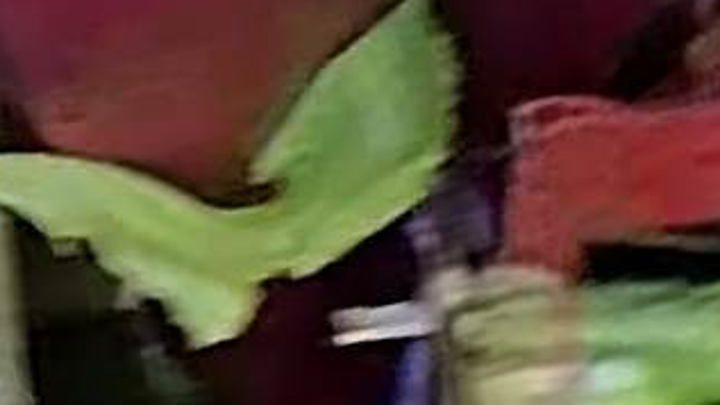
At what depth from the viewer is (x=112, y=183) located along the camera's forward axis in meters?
0.489

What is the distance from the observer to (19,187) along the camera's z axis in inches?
19.02

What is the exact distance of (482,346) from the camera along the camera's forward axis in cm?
73.1

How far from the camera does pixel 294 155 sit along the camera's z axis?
0.549m

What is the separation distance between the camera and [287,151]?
0.549m
